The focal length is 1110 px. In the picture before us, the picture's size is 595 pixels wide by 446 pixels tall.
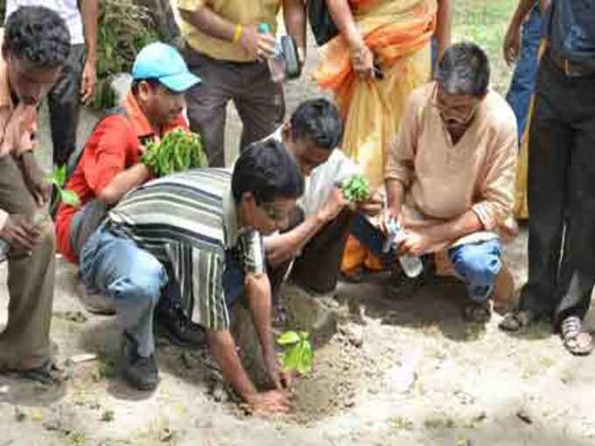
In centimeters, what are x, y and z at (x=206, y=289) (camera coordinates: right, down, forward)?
(-33, 24, 407)

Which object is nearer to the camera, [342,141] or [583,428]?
[583,428]

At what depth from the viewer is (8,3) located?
516 centimetres

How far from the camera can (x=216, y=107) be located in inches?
210

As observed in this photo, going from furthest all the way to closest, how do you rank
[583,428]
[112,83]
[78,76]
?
[112,83] → [78,76] → [583,428]

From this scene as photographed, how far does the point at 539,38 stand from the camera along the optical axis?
242 inches

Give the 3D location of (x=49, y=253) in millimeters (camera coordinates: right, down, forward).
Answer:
(-922, 112, 4141)

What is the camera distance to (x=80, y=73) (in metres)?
5.38

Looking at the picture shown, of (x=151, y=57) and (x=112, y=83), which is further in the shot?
(x=112, y=83)

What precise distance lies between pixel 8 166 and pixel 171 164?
810mm

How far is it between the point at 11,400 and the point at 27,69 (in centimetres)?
128

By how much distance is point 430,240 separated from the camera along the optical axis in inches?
200

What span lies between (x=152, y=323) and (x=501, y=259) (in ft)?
6.12

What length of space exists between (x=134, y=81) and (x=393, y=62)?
1.28 m

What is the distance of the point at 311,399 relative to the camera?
456 cm

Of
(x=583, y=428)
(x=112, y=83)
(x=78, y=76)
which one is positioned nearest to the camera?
(x=583, y=428)

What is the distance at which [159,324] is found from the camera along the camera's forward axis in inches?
188

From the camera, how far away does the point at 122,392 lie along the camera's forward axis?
434 cm

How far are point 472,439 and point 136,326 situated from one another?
1368 millimetres

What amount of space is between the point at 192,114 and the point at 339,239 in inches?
38.1

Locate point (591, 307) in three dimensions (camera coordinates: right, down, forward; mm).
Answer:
(1424, 410, 5402)

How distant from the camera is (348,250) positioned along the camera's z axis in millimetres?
5496
